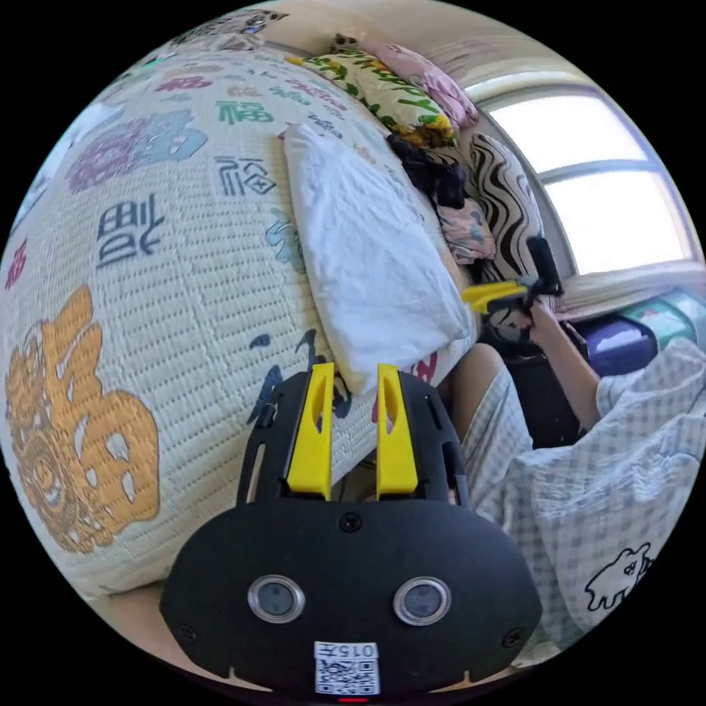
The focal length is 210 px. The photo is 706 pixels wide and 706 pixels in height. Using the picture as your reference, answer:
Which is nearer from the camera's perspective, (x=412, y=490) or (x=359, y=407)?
(x=412, y=490)

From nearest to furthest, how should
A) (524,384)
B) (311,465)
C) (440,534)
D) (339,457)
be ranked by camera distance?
(440,534) → (311,465) → (339,457) → (524,384)

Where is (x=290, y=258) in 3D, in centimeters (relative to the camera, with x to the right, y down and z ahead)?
(-6.8, -10.6, 19.2)

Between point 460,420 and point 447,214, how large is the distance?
670 millimetres

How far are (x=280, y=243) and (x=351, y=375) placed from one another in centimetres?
15.6

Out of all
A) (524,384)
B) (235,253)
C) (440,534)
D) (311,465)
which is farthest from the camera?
(524,384)

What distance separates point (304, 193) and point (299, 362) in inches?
8.15

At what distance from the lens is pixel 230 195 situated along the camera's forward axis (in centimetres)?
14.7

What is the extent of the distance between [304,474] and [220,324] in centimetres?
13.9

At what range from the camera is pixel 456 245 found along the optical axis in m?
0.587

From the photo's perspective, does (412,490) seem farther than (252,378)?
No

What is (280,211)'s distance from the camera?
0.187 meters

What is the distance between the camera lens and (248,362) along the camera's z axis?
0.514ft

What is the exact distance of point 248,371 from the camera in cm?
15.5

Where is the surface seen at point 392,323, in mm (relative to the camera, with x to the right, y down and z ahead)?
(45, -47, 258)

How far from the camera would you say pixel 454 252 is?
1.946ft

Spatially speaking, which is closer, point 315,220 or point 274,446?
point 274,446

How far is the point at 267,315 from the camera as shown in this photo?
17.2 cm

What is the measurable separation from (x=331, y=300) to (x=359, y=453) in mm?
168

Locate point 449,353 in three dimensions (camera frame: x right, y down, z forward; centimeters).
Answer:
(20.1, -1.7, 42.1)

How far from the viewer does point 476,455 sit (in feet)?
1.247

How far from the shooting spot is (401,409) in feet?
0.291

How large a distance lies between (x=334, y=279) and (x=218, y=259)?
11.8 centimetres
